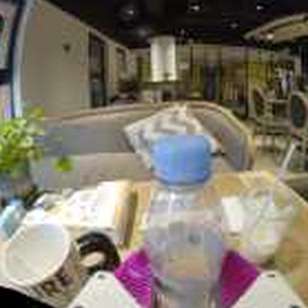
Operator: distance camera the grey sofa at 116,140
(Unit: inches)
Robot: About 54.9 in from the camera.
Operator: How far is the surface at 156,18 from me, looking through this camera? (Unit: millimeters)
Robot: Looks like 3834 mm.
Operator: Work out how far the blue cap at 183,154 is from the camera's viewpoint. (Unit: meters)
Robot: 0.077 m, roughly.
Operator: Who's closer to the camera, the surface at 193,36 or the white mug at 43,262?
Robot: That's the white mug at 43,262.
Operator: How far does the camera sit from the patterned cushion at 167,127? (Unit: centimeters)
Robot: The patterned cushion at 167,127 sits about 118.0 cm away.
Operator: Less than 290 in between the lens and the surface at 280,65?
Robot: yep
